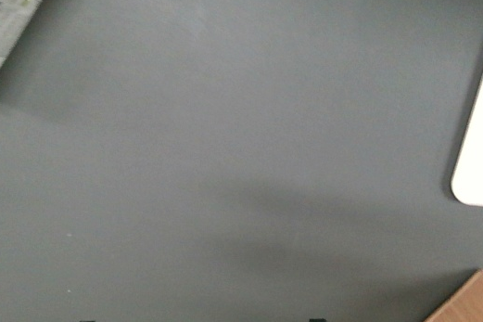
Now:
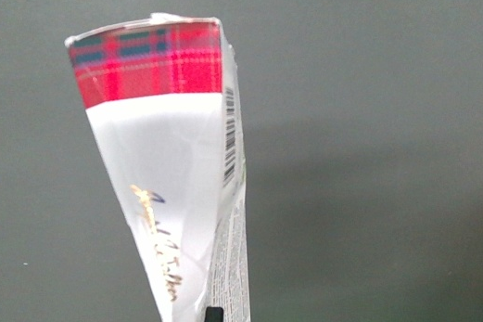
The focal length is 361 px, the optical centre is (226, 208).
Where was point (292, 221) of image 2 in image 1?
[193, 256]
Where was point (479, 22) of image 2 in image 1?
[386, 152]
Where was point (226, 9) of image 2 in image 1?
[186, 67]
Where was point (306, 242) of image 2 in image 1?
[200, 278]
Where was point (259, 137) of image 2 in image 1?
[184, 178]
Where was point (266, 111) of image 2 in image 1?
[196, 159]
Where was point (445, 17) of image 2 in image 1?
[361, 137]
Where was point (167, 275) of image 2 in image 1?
out of view
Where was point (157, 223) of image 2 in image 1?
out of view
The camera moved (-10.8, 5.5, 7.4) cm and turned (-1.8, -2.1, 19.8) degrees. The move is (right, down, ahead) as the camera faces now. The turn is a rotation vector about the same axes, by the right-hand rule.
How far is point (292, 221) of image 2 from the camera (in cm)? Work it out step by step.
Match in image 1: (193, 256)
Lens distortion: small
With the camera's turn undone = (193, 256) rotated by (1.8, 2.1, -19.8) degrees = (222, 251)
Parallax in x = 222 - 292 = -70 px
Pixels from centre = 222 - 226 = -4 px
Depth = (focal length * move right - pixels from centre * move ahead) / parallax = (361 * (-10.8) - (-4) * 7.4) / (-70) = (-3898.8 - (-29.6)) / (-70) = -3869.2 / (-70) = 55.3 cm
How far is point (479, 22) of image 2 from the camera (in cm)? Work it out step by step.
Match in image 1: (386, 152)
Lens distortion: small
With the camera's turn undone = (386, 152) rotated by (1.8, 2.1, -19.8) degrees = (372, 85)
Parallax in x = 372 - 479 = -107 px
Pixels from centre = 372 - 226 = 146 px
Depth = (focal length * move right - pixels from centre * move ahead) / parallax = (361 * (-10.8) - 146 * 7.4) / (-107) = (-3898.8 - 1080.4) / (-107) = -4979.2 / (-107) = 46.5 cm
